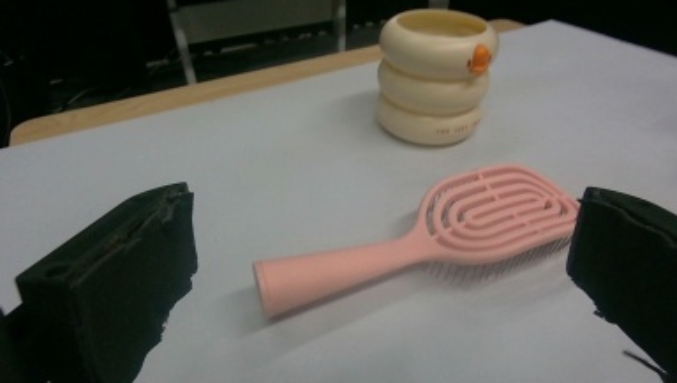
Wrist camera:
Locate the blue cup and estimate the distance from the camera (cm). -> I can't answer that: there isn't a blue cup in the photo.
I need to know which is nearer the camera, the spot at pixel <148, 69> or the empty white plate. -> No empty white plate in view, so I can't say.
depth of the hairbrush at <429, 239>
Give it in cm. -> 23 cm
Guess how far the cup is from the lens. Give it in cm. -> 31 cm
